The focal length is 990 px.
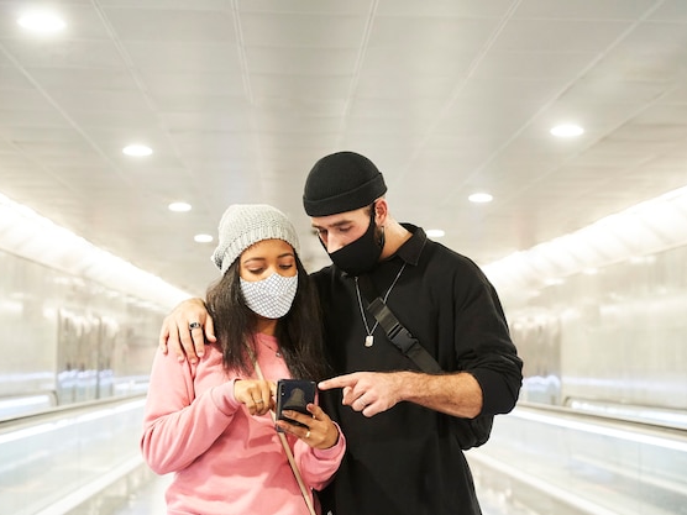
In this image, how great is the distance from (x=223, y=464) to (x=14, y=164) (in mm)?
10433

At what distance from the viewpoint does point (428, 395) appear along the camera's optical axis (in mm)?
2924

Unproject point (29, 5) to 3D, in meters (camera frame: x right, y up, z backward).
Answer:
(-2.18, 1.75, -6.88)

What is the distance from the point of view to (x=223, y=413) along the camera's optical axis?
9.54 feet

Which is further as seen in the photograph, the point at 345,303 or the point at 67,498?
the point at 67,498

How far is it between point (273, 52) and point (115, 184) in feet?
21.7

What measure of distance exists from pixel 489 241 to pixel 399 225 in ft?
56.4

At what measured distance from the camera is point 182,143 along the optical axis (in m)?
11.2

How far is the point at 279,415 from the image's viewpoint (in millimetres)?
2824

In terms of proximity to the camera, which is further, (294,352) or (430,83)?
(430,83)

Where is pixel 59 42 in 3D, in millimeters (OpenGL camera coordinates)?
(-2178, 1651, -7614)

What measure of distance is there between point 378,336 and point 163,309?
34130mm

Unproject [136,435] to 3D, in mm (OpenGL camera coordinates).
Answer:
(-4001, -3440, -19156)

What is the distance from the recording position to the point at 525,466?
15807 mm

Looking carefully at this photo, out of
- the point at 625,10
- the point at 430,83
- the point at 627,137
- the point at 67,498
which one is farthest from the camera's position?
the point at 67,498

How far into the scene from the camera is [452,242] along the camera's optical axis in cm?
2058

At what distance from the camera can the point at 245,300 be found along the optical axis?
3243mm

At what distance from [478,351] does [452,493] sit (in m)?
0.50

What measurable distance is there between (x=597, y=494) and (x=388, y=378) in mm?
10540

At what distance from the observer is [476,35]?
289 inches

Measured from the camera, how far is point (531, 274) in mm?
23888

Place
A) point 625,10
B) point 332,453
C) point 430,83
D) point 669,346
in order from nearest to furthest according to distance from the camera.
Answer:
point 332,453
point 625,10
point 430,83
point 669,346

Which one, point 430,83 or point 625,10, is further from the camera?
point 430,83
